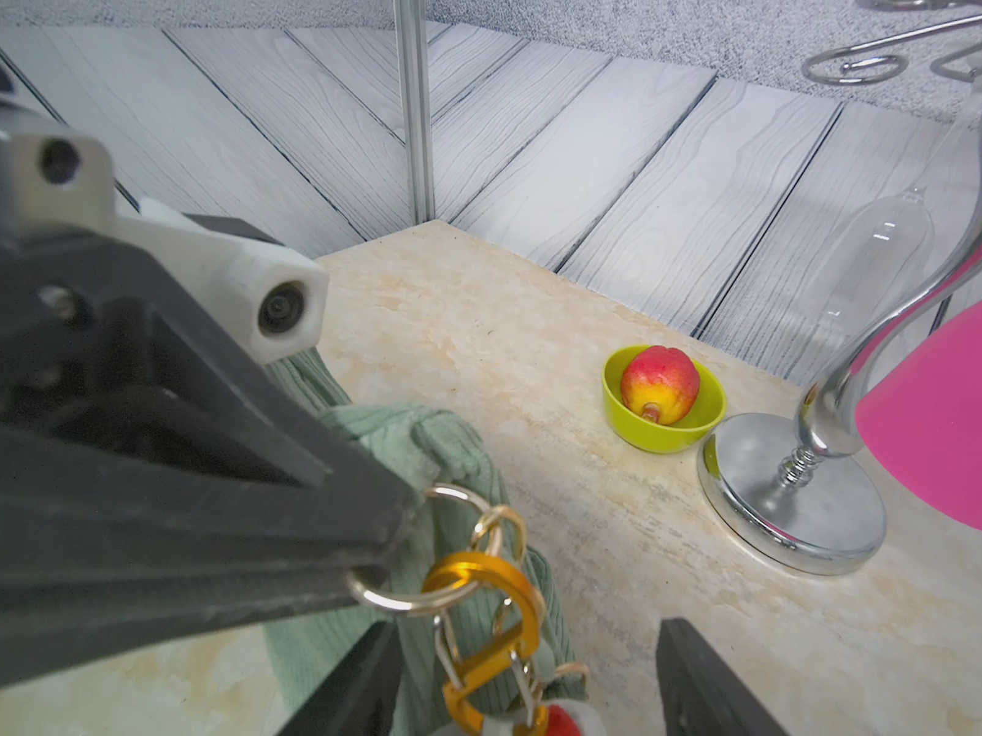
Question: For someone standing behind the camera and looking the same way, is the red-yellow fruit located at (659, 381) to their left or right?
Answer: Right.

Question: On which side should I place a label so it stays clear of the chrome stand located at (806, 512), left or right?
Answer: Left.

